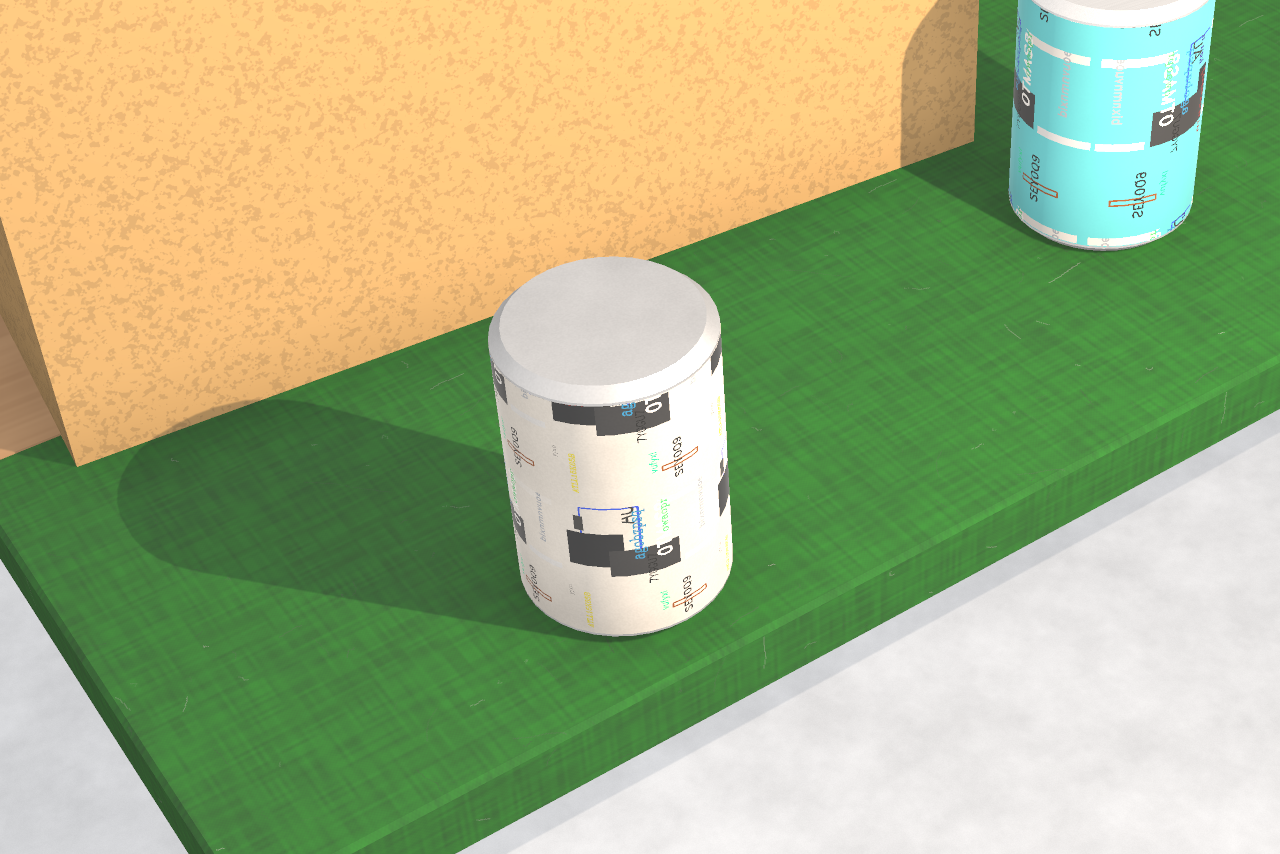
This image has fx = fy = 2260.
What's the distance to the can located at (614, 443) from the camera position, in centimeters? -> 70.1
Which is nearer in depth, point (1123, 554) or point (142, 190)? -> point (142, 190)
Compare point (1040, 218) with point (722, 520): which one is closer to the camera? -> point (722, 520)
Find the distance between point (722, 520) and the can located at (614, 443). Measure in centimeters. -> 6.9
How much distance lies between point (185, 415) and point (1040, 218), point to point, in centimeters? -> 34.6
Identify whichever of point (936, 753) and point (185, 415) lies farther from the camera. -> point (936, 753)
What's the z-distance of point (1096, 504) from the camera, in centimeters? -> 83.3
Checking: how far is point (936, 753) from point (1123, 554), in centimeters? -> 27.1
